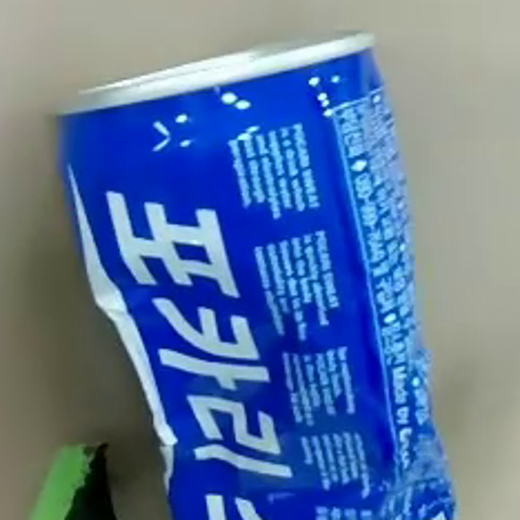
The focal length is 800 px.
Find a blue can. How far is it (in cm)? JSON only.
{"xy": [236, 183], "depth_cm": 10.1}
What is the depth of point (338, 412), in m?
0.114
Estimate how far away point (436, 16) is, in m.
0.163
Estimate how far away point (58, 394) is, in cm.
14.8
